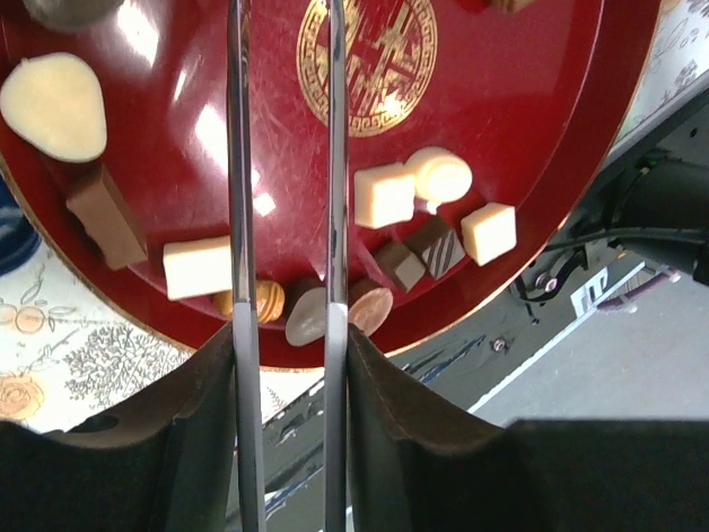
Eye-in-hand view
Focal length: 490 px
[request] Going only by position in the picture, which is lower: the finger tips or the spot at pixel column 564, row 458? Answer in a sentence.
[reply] In the picture, the spot at pixel column 564, row 458 appears lower than the finger tips.
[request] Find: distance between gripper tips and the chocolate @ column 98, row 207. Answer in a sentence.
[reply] The chocolate @ column 98, row 207 is located 8.4 centimetres from the end effector's fingertips.
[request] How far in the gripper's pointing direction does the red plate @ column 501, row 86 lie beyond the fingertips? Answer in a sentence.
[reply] Only counting the approach direction, the red plate @ column 501, row 86 is forward of the fingertip plane by 14.7 centimetres.
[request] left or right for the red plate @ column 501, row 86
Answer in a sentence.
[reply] The lateral correction needed for the red plate @ column 501, row 86 is to the right.
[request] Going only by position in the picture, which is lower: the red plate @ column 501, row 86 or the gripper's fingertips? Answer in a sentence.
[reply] The gripper's fingertips are lower in the picture.
